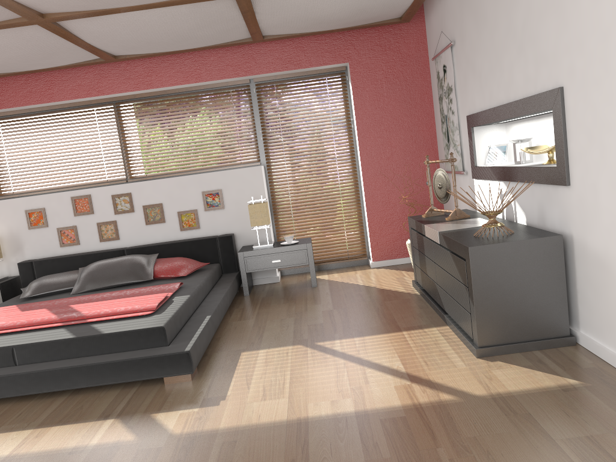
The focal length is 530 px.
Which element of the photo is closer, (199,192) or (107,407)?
(107,407)

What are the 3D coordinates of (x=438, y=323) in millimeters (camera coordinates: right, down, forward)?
(863, 612, 3536)

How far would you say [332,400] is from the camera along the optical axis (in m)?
2.60

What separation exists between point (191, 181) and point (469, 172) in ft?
8.79

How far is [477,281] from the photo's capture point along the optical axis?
9.34 feet

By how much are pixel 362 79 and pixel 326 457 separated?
13.4ft

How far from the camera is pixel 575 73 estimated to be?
8.53 feet

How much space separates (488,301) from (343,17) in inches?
109

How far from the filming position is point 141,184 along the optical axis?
537cm

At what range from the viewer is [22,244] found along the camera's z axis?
5.44 meters

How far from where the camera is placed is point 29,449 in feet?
8.22

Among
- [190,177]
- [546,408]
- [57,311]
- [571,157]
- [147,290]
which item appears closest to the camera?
[546,408]

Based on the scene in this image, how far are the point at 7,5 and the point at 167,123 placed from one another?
2367mm

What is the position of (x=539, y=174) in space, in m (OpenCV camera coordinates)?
(1.35, -0.33, 3.10)

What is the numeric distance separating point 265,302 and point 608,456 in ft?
10.4

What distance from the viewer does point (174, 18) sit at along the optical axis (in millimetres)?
3963

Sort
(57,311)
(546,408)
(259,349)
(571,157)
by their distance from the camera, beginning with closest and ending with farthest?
(546,408) < (571,157) < (259,349) < (57,311)

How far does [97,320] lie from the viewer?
348 cm

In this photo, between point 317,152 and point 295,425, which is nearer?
point 295,425

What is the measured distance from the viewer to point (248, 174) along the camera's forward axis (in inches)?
211

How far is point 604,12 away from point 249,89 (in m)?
3.79

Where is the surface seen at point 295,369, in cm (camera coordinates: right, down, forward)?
(-7, 79, 307)

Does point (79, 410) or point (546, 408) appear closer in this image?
point (546, 408)
